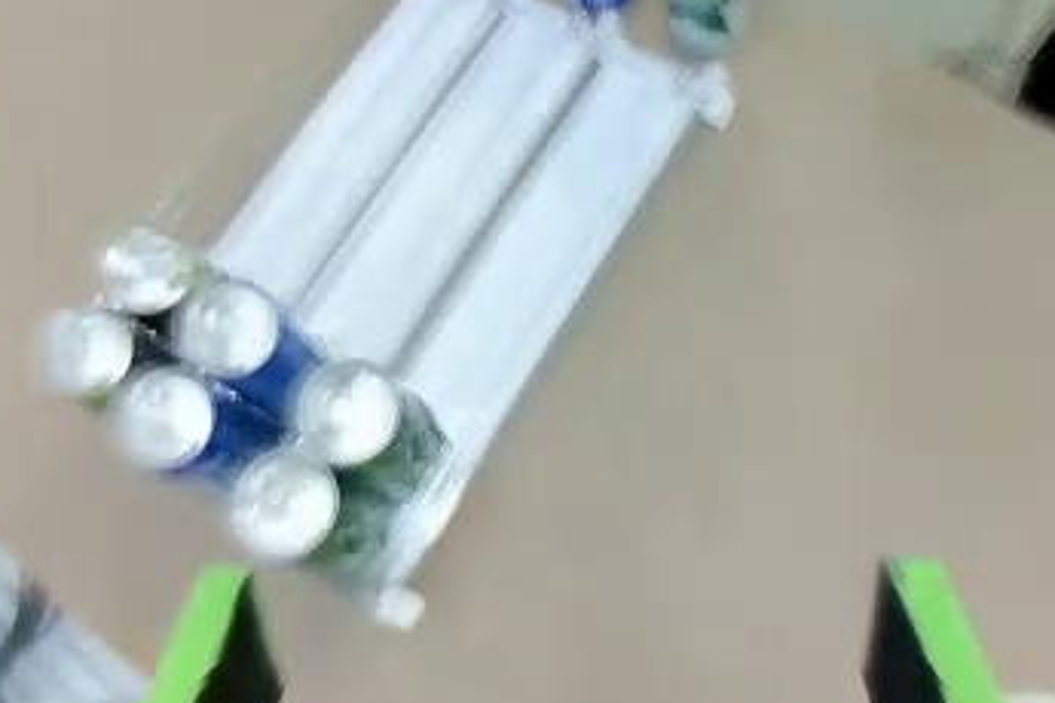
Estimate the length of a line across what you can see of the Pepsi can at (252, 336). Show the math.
Real size: about 4.6 cm
Endpoints: (221, 383), (274, 304)
Size in the image = sqrt((274 - 221)^2 + (383 - 304)^2) = 95 px
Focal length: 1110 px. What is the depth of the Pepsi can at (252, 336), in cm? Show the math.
Distance = focal length * real size / size in the image = 1110 * 4.6 / 95 = 53.7 cm
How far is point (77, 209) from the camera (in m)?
0.71
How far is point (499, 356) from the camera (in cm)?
64.9
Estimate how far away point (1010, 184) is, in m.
0.67
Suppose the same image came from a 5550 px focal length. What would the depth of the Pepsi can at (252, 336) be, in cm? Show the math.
Distance = focal length * real size / size in the image = 5550 * 4.6 / 95 = 268.7 cm
